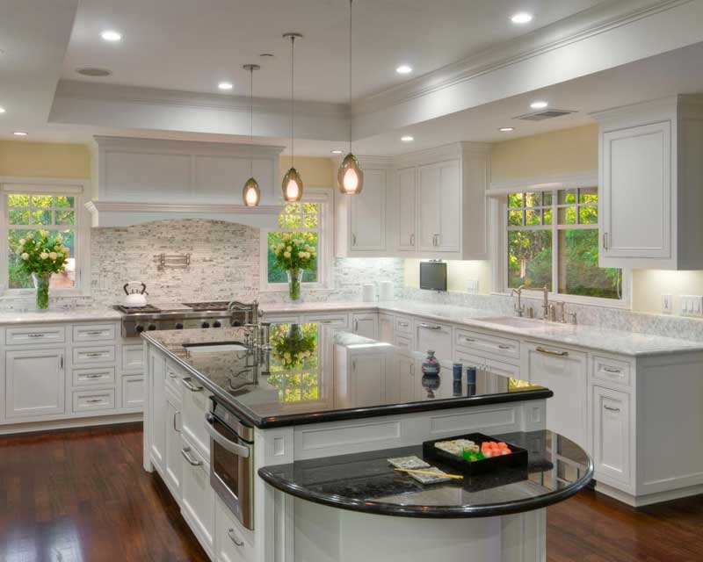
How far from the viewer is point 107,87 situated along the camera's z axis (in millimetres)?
5461

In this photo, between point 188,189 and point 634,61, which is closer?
point 634,61

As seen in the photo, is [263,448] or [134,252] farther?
[134,252]

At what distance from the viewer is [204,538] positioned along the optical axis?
137 inches

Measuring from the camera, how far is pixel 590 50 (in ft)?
12.4

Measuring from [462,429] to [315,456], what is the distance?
625 millimetres

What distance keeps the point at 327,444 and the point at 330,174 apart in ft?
17.9

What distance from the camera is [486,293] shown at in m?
6.66

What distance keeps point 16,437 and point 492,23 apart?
4.90 m

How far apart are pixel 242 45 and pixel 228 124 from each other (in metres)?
1.59

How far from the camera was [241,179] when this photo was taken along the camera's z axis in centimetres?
674

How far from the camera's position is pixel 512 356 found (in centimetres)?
515

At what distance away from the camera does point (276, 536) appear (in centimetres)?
255

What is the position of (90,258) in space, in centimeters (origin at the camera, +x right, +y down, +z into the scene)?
(-250, -21, 679)

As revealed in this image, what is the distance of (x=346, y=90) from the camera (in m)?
5.64

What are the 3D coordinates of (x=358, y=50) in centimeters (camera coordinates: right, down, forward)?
(4, -147, 450)

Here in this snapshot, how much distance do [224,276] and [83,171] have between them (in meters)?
1.68

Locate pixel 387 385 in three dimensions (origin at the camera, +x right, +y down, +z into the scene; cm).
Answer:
(15, 45, 307)

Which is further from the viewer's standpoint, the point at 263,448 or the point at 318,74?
the point at 318,74

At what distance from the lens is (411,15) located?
386cm

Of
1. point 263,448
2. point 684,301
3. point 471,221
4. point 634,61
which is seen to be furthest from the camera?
point 471,221

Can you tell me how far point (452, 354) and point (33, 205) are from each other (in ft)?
13.6

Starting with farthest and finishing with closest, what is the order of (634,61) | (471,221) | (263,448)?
(471,221) > (634,61) > (263,448)
